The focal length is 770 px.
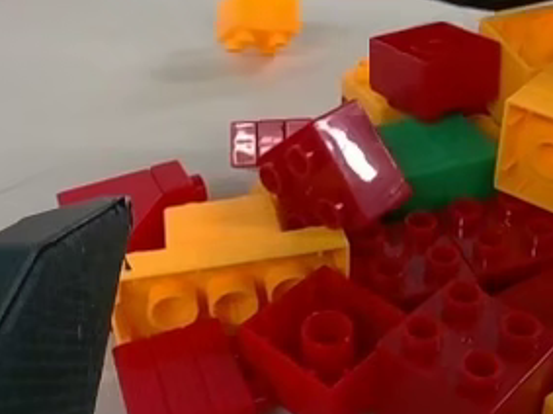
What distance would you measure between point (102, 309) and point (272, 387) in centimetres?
10.8

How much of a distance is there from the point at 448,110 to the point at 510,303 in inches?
2.85

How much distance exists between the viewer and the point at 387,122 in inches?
9.94

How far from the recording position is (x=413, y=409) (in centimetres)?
18.0

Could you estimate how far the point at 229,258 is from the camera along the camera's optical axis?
201 millimetres

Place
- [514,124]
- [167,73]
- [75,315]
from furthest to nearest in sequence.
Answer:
1. [167,73]
2. [514,124]
3. [75,315]

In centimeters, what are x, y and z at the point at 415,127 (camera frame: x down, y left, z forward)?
(-2.5, -4.4, 24.3)

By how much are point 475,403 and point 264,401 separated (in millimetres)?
59

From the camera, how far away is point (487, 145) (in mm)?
231

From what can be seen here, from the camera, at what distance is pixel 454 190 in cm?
22.8

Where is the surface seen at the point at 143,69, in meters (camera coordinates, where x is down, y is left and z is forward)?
(-0.066, 0.063, 0.373)

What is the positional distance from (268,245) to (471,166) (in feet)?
0.222

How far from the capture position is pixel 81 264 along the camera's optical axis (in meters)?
0.086

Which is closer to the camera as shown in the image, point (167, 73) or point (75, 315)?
point (75, 315)

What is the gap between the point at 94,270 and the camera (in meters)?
0.091

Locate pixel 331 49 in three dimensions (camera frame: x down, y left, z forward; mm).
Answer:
(-77, -27, 374)

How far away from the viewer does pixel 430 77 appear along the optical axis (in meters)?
0.236

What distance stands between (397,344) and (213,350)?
0.160 ft

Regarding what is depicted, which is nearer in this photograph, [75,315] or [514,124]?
[75,315]

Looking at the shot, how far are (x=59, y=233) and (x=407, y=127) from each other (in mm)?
175

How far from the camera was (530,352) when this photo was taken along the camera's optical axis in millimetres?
169

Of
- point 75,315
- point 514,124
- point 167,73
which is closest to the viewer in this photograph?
point 75,315
